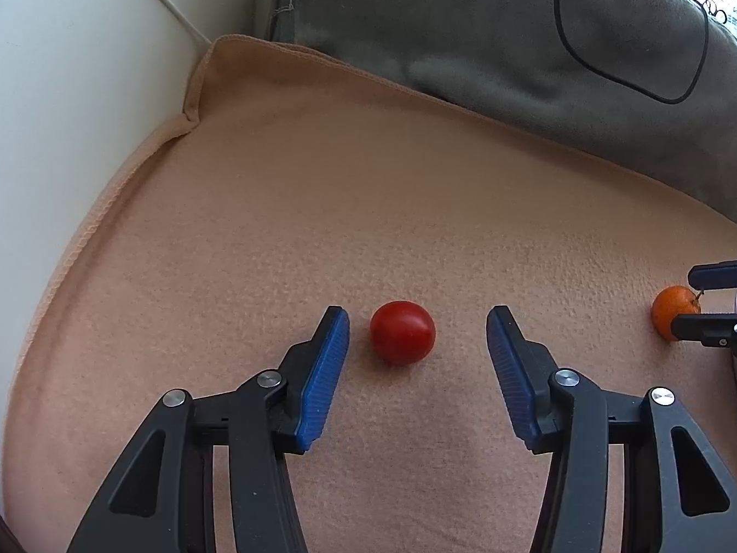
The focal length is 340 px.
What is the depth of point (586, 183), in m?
0.249
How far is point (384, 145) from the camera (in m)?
0.207
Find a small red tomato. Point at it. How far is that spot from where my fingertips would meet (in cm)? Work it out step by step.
Where the fingertips would meet: pixel (418, 315), depth ≈ 13.1 cm
Small red tomato: pixel (402, 326), depth ≈ 11.8 cm
Forward = object depth - fingertip depth = 11.8 - 13.1 = -1.3 cm
Right of the fingertips ≈ -0.6 cm
Down from the fingertips ≈ 0.1 cm
Straight-line distance = √(forward² + right² + down²) = √((-1.3)² + (-0.6)² + 0.1²) = 1.4 cm
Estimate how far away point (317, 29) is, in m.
0.211
